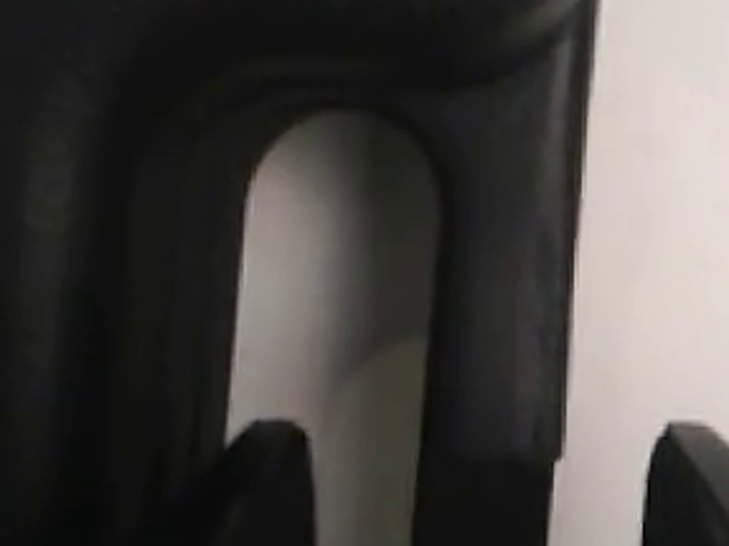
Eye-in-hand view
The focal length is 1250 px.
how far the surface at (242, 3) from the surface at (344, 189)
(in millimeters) 52
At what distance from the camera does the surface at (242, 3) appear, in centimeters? 10.7
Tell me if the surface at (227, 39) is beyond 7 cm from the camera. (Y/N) Y
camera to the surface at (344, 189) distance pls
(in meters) 0.157
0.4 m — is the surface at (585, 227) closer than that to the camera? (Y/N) Y
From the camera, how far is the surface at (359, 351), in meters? 0.157
